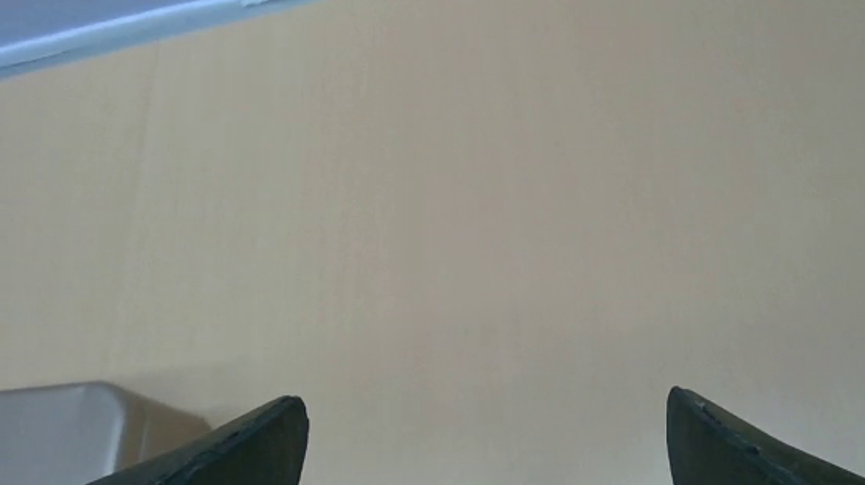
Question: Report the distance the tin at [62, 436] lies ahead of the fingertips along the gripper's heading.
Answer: approx. 6.1 cm

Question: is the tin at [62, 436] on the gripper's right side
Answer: nope

